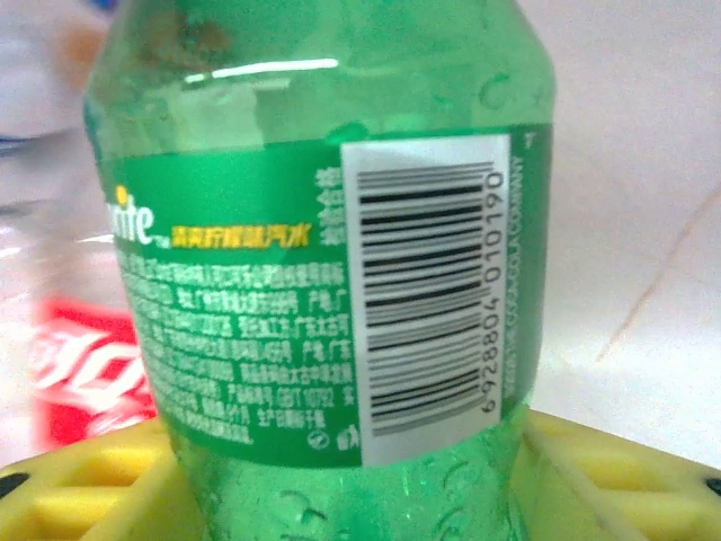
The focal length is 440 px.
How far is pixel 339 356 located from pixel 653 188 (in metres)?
0.121

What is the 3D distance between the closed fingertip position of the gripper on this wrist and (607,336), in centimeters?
9.0

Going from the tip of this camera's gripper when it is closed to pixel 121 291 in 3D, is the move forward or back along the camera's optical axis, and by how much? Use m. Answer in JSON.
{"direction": "forward", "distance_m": 0.023}

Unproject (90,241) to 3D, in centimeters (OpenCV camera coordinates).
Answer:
(-7.5, -0.8, 12.2)

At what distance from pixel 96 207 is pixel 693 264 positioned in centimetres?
21.5

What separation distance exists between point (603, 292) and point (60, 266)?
160mm

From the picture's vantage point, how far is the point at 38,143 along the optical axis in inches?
7.23

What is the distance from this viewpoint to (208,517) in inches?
2.68

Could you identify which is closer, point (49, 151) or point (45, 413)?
point (45, 413)

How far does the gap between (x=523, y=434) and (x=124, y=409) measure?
10.1 cm

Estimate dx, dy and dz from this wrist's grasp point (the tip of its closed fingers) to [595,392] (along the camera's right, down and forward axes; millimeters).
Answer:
(76, 6, 49)

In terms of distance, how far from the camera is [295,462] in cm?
5.8

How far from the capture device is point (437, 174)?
0.172 ft

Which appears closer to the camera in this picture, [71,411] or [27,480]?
[27,480]

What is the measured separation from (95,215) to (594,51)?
0.623 ft

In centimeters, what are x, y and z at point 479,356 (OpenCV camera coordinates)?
(1.7, 1.2, 6.1)

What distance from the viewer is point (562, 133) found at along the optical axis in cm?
13.3

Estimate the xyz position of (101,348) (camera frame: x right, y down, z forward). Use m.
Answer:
(-0.067, 0.020, 0.115)

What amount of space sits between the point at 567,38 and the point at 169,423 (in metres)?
0.142

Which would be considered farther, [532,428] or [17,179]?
[17,179]

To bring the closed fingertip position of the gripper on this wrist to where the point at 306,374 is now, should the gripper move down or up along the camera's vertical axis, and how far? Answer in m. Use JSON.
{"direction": "up", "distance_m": 0.021}

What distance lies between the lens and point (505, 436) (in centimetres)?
6.8

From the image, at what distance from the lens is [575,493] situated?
0.061m

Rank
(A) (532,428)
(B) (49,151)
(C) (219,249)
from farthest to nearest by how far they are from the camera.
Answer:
(B) (49,151), (A) (532,428), (C) (219,249)

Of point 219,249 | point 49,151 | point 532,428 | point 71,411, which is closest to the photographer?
point 219,249

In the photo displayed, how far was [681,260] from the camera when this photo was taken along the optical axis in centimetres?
13.0

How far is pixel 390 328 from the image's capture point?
0.055 m
